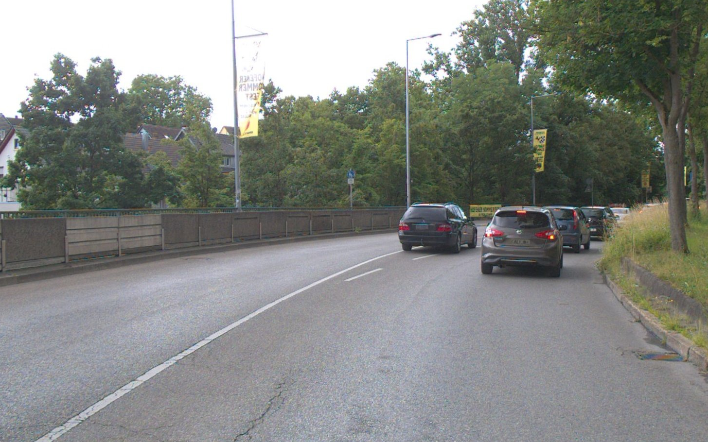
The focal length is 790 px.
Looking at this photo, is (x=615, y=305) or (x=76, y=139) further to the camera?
(x=76, y=139)

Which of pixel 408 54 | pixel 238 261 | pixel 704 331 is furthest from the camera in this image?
pixel 408 54

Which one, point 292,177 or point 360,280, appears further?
point 292,177

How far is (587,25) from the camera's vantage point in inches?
612

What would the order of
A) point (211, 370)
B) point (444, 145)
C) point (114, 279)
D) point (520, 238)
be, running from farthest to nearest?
1. point (444, 145)
2. point (520, 238)
3. point (114, 279)
4. point (211, 370)

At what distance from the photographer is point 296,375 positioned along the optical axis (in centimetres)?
717

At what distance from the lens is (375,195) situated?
51746 millimetres

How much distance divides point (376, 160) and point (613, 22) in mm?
41135

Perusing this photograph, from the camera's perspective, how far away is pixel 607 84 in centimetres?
1782

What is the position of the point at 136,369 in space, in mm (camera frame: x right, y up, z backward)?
(-1993, -1302, -7364)

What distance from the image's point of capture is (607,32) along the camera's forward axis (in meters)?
16.1

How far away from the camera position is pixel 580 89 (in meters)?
18.9

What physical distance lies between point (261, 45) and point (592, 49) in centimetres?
1363

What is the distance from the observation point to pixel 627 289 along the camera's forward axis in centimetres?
1345

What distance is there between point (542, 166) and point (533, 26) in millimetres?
52338

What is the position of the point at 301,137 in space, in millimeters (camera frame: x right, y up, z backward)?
(-3789, 5701, -56621)

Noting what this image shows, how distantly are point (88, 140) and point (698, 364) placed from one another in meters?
27.2

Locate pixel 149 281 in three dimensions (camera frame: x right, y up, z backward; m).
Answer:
(-3.84, -1.09, -15.01)

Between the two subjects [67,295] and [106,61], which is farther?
[106,61]

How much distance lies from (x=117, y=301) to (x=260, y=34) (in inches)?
700

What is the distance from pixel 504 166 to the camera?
220ft

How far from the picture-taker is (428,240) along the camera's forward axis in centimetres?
2317

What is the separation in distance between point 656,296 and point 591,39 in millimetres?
6044
